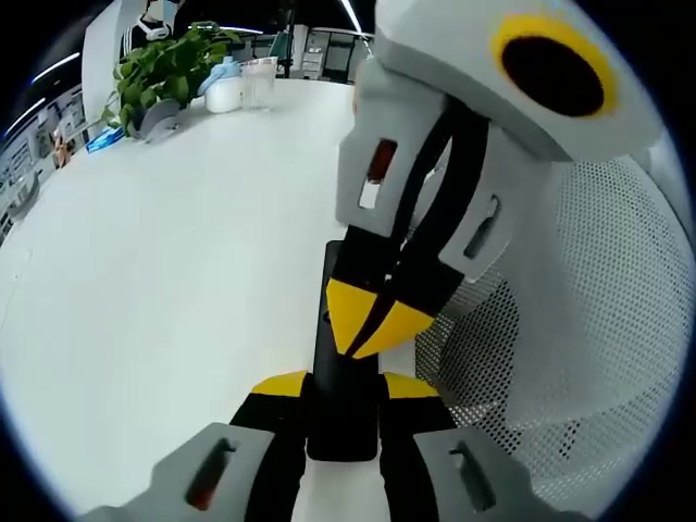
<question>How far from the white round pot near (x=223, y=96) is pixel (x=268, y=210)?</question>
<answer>17.8 inches.</answer>
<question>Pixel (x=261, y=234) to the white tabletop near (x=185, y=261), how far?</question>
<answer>2.8 inches.</answer>
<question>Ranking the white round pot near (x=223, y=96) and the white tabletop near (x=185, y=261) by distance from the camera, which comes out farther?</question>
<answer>The white round pot.</answer>
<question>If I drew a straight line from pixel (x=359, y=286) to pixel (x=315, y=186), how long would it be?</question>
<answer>7.6 inches.</answer>
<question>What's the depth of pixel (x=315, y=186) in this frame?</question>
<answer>9.6 inches.</answer>
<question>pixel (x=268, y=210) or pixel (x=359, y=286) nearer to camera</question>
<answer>Pixel (x=359, y=286).</answer>
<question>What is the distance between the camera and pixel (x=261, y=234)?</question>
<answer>7.3 inches.</answer>
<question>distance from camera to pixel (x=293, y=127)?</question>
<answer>14.5 inches.</answer>
